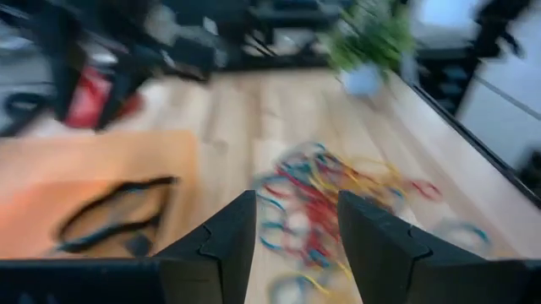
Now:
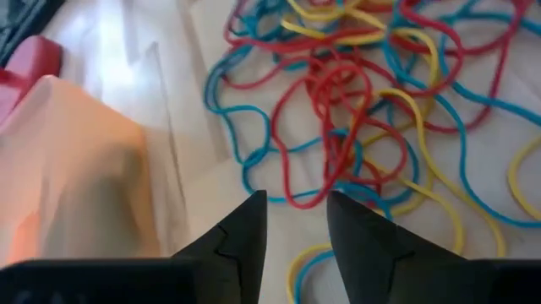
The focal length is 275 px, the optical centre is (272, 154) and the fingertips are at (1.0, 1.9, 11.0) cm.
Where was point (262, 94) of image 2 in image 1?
[284, 201]
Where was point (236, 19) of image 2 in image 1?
[282, 162]
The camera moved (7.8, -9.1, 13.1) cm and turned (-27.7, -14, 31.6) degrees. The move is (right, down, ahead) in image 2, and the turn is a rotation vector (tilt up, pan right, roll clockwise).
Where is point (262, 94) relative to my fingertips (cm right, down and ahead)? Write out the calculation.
Same point in image 1: (284, 201)
Lens distortion: small
Corrected for the turn = (284, 201) rotated by (27.7, 14, -31.6) degrees = (340, 35)
Parallax in x = 340 − 262 = 78 px
Pixels from centre = 340 − 272 = 68 px
Depth = (focal length × move right − pixels from centre × move ahead) / parallax = (275 × 7.8 − 68 × 13.1) / 78 = (2145 − 890.8) / 78 = 1254.2 / 78 = 16.1 cm
Right of the camera = (x − centre x) × depth / focal length = (262 − 272) × 16.1 / 275 = -0.6 cm
Down from the camera = (y − centre y) × depth / focal length = (94 − 154) × 16.1 / 275 = -3.5 cm
Offset = (right, down, depth) − fingertips = (-0.6, -3.5, 16.1) − (1.0, 1.9, 11.0) = (-1.6, -5.4, 5.1) cm
Between the fingers? no
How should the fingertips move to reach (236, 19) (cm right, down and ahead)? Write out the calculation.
Same point in image 1: (282, 162)
Lens distortion: small
Corrected for the turn = (282, 162) rotated by (27.7, 14, -31.6) degrees = (317, -5)
Parallax in x = 317 − 236 = 81 px
Pixels from centre = 317 − 272 = 45 px
Depth = (focal length × move right − pixels from centre × move ahead) / parallax = (275 × 7.8 − 45 × 13.1) / 81 = (2145 − 589.5) / 81 = 1555.5 / 81 = 19.2 cm
Right of the camera ≈ -2.6 cm
Down from the camera ≈ -9.5 cm
Offset = (right, down, depth) − fingertips = (-2.6, -9.5, 19.2) − (1.0, 1.9, 11.0) = (-3.6, -11.4, 8.2) cm
Between the fingers? no
